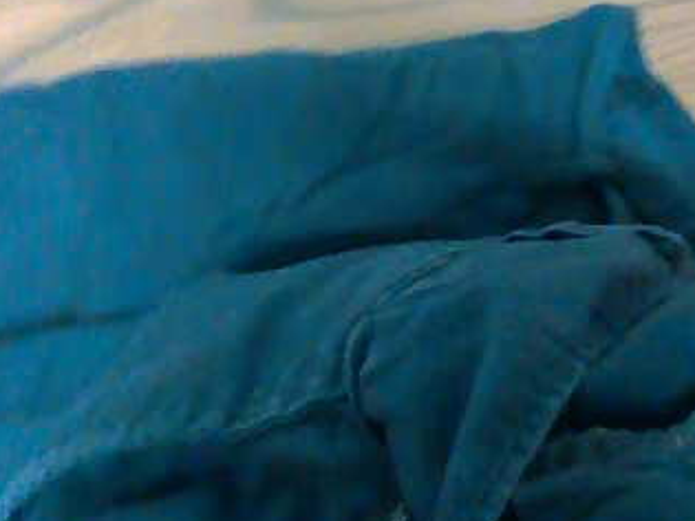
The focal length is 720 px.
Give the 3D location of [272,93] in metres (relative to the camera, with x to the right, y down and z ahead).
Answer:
(-0.030, -0.069, 0.304)

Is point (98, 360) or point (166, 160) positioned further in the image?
point (166, 160)

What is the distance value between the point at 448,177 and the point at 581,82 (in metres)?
0.073

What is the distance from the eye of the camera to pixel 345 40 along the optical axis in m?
0.333

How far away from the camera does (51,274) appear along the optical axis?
28.4 centimetres

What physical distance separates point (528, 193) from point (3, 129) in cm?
21.4

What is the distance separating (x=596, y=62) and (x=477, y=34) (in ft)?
0.179

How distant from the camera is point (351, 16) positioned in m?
0.339

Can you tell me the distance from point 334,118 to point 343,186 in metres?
0.031

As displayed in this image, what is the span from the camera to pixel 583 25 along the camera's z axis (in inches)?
12.36

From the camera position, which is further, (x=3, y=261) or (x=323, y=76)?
(x=323, y=76)

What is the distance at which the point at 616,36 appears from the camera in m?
0.308

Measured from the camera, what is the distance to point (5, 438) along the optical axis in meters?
0.258

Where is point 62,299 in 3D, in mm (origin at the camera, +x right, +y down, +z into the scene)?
(-104, 15, 281)

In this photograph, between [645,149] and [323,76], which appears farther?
[323,76]

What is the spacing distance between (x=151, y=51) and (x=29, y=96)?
0.055 meters

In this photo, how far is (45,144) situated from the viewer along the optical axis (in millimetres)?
305

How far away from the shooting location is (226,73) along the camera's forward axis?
1.029ft

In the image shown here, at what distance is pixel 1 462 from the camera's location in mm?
253

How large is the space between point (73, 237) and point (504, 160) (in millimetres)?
169

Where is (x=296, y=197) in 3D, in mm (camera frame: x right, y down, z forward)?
(-19, -25, 288)
